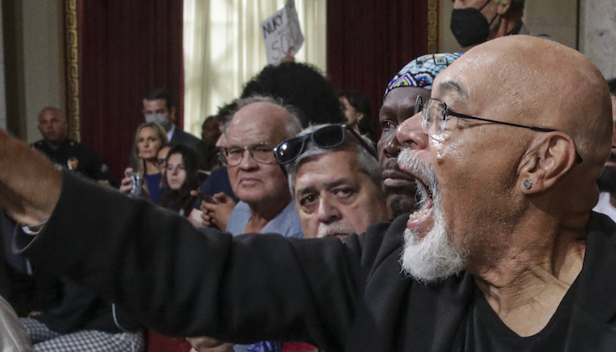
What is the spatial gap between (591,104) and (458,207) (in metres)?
0.26

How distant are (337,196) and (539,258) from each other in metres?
1.04

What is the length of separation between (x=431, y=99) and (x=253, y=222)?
6.27ft

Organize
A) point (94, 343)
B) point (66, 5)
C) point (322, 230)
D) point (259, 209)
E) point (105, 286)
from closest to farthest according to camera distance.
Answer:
point (105, 286)
point (322, 230)
point (259, 209)
point (94, 343)
point (66, 5)

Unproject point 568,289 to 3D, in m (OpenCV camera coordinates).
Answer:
(0.38, 0.17, 1.30)

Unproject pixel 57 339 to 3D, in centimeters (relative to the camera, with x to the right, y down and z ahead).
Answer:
(-144, 94, 499)

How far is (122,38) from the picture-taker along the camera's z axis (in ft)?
32.8

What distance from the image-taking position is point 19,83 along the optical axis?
30.8 ft

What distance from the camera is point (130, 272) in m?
1.29

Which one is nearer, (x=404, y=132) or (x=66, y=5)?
(x=404, y=132)

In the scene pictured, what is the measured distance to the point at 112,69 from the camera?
9.94 metres

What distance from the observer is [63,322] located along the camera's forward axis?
17.9 ft

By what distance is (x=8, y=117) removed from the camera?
361 inches

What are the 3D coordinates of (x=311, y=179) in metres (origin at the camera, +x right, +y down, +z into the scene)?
(0.01, 0.01, 2.34)

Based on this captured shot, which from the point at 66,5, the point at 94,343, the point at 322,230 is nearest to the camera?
the point at 322,230

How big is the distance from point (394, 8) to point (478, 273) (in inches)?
376

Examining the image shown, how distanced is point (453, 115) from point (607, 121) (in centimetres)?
24

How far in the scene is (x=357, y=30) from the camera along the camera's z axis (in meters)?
10.6

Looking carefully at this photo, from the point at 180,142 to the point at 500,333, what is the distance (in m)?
6.56

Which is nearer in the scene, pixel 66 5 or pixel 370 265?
pixel 370 265

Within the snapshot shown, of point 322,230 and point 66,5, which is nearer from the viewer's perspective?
point 322,230

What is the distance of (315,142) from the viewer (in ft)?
7.78

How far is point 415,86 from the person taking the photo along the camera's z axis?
7.08ft
